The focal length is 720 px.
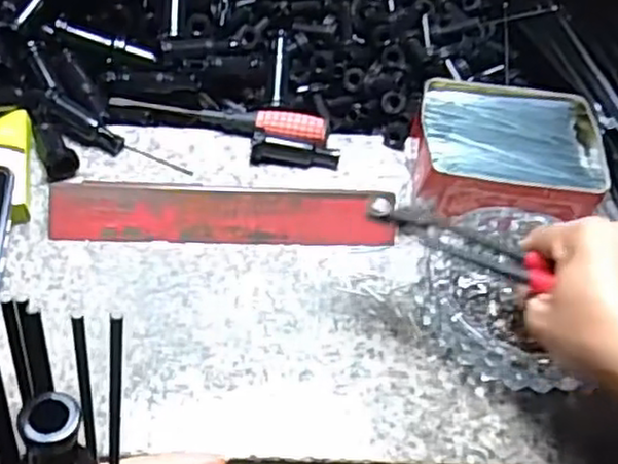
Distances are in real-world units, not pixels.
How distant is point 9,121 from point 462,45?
353 mm

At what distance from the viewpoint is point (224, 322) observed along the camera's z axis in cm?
44.8

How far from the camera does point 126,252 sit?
1.550 feet

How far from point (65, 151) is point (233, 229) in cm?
13.4

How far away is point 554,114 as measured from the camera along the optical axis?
554 millimetres

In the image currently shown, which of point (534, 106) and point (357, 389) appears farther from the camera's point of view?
point (534, 106)

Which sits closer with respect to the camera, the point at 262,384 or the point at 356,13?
the point at 262,384

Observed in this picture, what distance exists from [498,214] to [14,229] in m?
0.326

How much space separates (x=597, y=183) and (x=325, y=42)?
232 millimetres

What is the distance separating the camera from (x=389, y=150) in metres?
0.566

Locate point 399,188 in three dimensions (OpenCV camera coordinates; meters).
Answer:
(0.066, -0.032, 0.546)

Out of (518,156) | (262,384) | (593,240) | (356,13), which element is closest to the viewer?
(593,240)

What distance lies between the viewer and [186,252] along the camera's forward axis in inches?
18.82

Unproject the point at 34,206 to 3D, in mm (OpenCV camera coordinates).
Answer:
(-193, -18, 490)

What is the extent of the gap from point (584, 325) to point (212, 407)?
20.0 cm

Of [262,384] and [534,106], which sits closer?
[262,384]

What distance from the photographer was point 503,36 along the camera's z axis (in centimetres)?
61.9

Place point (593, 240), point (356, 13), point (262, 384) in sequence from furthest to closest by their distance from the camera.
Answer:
point (356, 13), point (262, 384), point (593, 240)

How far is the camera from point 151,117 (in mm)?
550

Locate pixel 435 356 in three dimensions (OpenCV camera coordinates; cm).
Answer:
(7.6, 7.6, 45.3)

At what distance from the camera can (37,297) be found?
17.27 inches

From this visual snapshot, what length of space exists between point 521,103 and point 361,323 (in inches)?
8.64

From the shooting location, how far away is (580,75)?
1.862 feet
